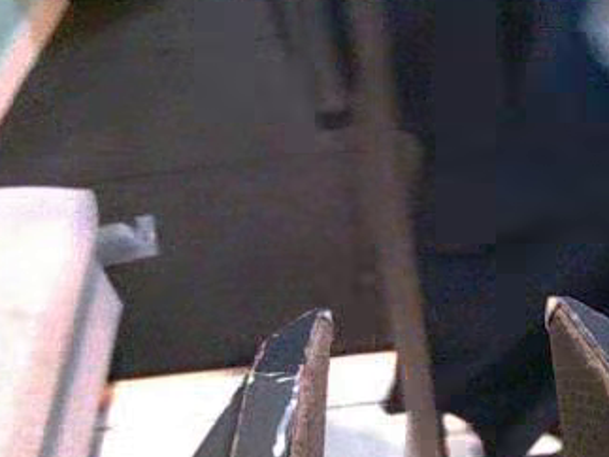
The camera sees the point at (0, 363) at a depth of 73 centimeters.
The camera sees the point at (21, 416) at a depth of 70 centimeters.
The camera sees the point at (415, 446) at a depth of 46 centimeters.
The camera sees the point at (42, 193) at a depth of 90 centimeters.
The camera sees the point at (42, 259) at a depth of 82 centimeters.
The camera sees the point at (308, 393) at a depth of 9 centimeters.
